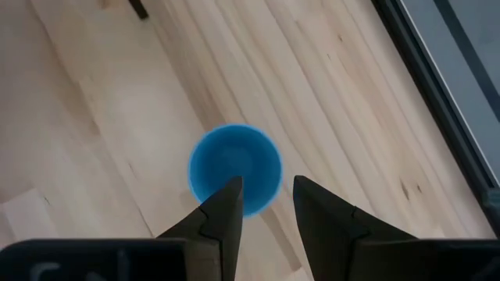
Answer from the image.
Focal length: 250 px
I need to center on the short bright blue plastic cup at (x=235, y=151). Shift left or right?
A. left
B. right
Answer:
A
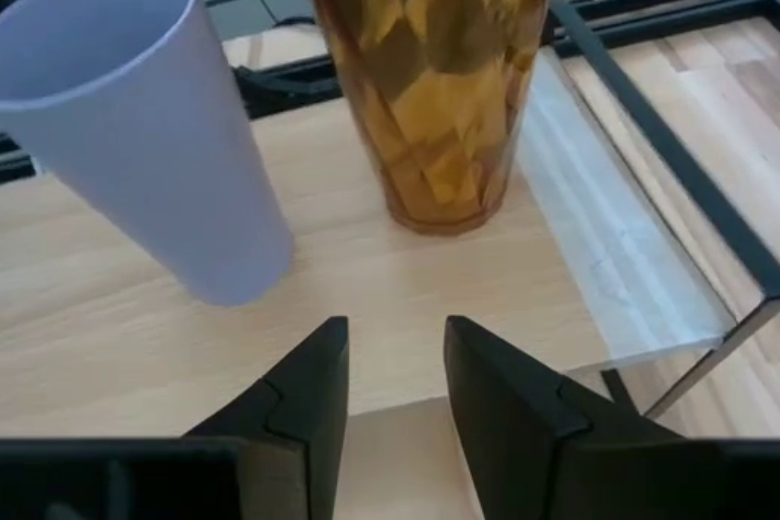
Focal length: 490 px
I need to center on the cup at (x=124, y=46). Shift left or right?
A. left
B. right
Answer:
A
